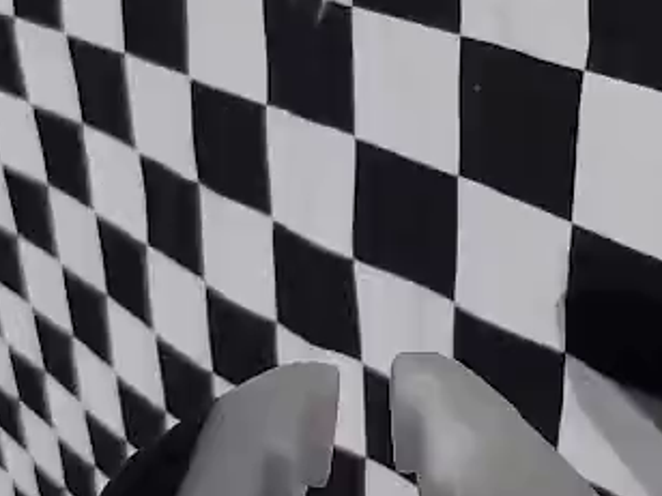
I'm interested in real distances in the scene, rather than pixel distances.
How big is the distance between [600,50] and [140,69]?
0.101 meters

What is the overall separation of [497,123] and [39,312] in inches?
6.56

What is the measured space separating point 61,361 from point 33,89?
0.075 meters

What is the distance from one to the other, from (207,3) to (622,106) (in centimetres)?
7.9

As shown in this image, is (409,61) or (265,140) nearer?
(409,61)

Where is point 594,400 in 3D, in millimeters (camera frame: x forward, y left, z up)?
(157, -36, -21)

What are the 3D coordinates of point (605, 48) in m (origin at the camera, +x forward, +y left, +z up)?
(0.136, -0.033, 0.023)

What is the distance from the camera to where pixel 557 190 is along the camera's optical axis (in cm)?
14.9

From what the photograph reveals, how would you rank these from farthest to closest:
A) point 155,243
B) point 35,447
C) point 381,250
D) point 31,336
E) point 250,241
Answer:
1. point 35,447
2. point 31,336
3. point 155,243
4. point 250,241
5. point 381,250

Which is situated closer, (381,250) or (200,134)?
(381,250)

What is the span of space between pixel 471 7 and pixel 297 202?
0.053m

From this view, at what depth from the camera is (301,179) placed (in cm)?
18.7

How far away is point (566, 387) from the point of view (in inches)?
6.31

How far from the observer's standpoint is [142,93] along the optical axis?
8.37 inches

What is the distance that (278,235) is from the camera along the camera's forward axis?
196 mm

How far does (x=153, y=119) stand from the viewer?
21.3 cm

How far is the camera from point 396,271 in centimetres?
17.8

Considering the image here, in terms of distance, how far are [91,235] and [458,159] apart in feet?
0.369

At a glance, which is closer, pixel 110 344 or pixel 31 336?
pixel 110 344

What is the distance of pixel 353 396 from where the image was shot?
19.8 cm

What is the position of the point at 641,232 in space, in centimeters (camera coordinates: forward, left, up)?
(14.2, -3.8, 0.2)

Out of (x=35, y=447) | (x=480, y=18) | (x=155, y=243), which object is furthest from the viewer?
(x=35, y=447)

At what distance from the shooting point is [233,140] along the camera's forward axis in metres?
0.197
